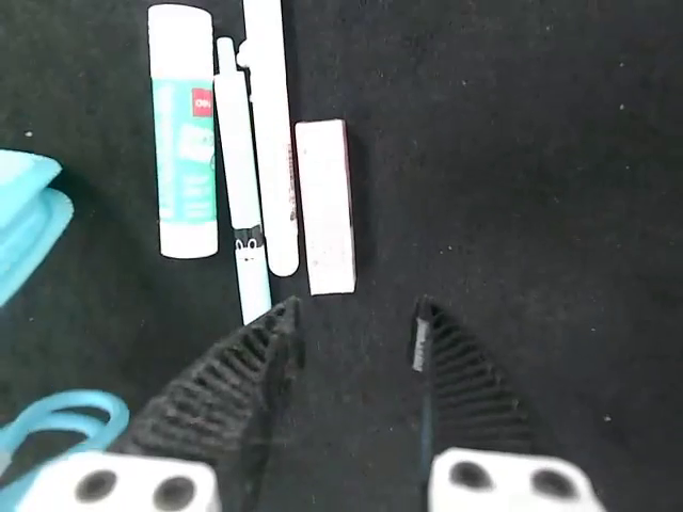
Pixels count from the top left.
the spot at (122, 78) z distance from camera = 7 inches.
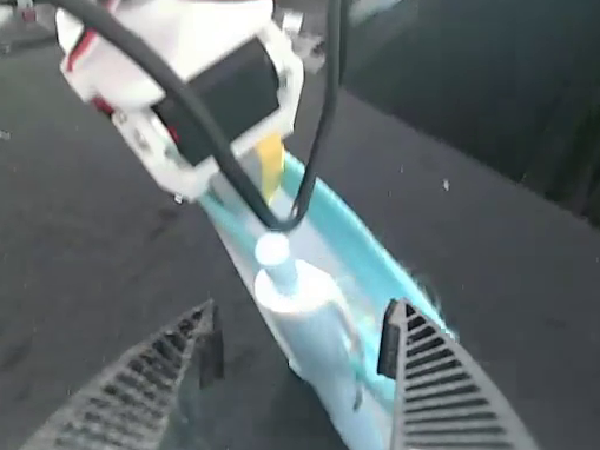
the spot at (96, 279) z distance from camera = 14 inches.
